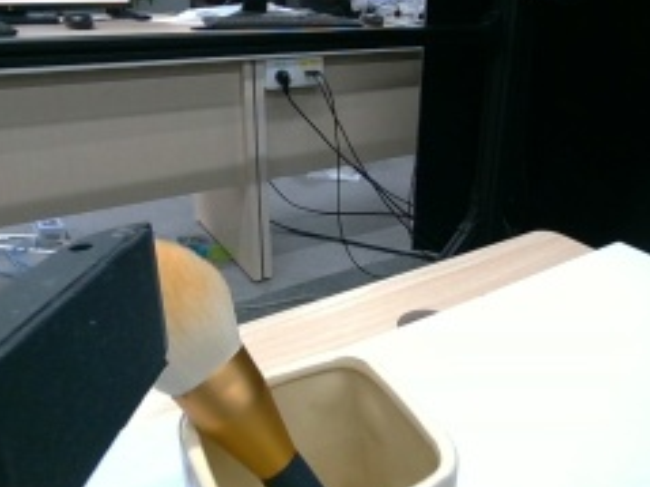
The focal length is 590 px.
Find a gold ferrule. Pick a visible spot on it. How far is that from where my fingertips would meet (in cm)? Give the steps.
Where the fingertips would meet: pixel (456, 235), depth ~ 11.2 cm
Gold ferrule: pixel (227, 406), depth ~ 20.4 cm
Forward = object depth - fingertip depth = 20.4 - 11.2 = 9.2 cm
Right of the fingertips ~ -7.1 cm
Down from the fingertips ~ 6.5 cm
Straight-line distance = sqrt(forward**2 + right**2 + down**2) = sqrt(9.2**2 + (-7.1)**2 + 6.5**2) = 13.3 cm
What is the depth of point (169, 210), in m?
2.226
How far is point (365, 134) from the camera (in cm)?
187.6
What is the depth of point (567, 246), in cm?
65.4
